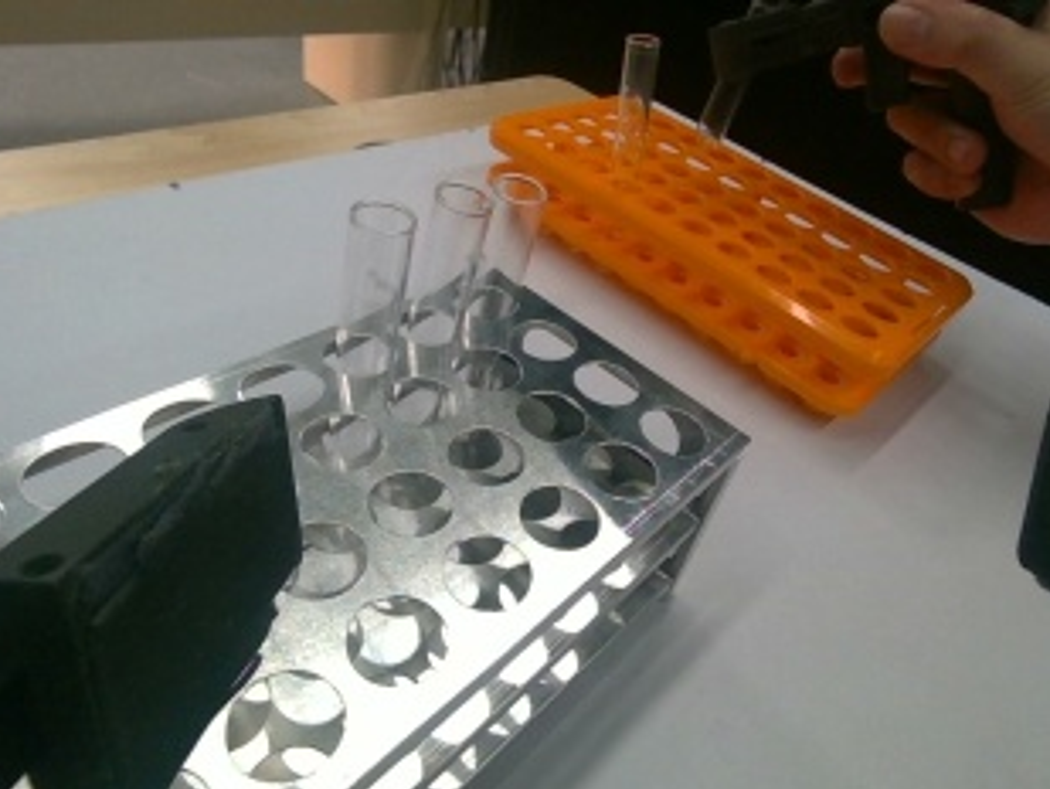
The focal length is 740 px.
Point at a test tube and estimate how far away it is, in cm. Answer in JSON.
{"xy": [382, 222], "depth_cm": 16.6}
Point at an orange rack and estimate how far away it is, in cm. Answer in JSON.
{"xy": [800, 283], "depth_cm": 33.2}
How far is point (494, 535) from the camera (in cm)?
16.0
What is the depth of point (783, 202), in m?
0.40
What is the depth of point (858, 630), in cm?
25.5
